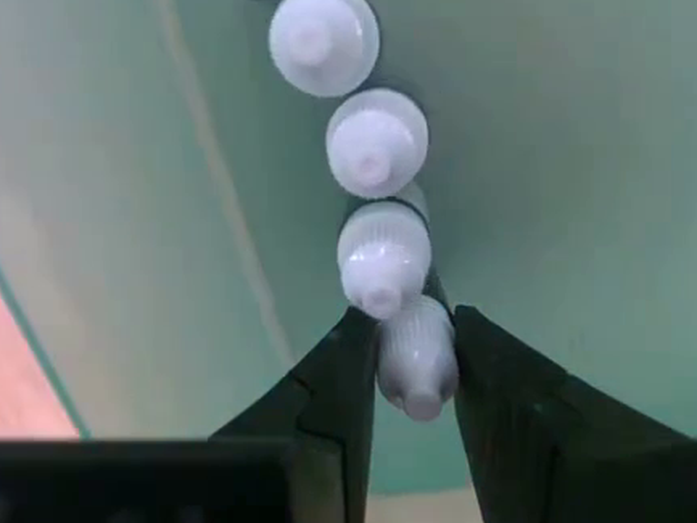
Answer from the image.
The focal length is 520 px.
Comparing how far the spot at (342,366) and the spot at (216,404) are from the camera, the farther is the spot at (216,404).
The depth of the spot at (16,185) is 0.135 metres.
The spot at (97,181) sits 0.132 metres from the camera.
From where the picture was taken, the spot at (234,269) is about 0.138 metres away.
From where the picture was taken, the spot at (689,337) is about 0.133 metres away.
The camera is separated from the spot at (387,119) by 0.080 metres.
